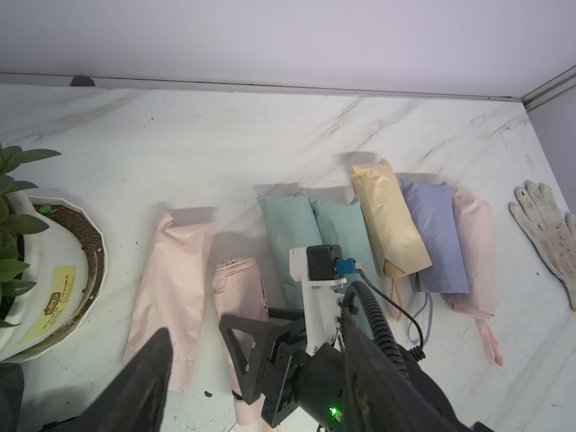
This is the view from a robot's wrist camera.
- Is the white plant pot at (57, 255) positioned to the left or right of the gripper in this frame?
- left
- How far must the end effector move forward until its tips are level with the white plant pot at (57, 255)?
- 12.8 cm
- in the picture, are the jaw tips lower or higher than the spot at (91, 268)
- lower
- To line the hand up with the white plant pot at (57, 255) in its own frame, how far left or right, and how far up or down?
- 18.7 cm left, 6.6 cm down
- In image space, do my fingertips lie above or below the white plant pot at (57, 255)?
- below
